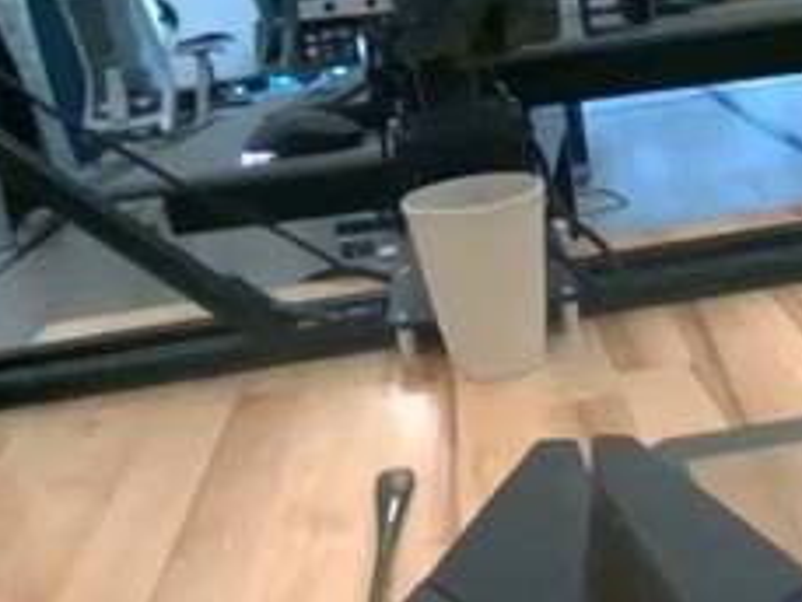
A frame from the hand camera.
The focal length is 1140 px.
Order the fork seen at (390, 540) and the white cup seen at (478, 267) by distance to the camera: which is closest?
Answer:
the fork
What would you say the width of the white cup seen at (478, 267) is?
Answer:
approx. 6.8cm
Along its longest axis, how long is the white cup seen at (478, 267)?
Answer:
approx. 12.8cm
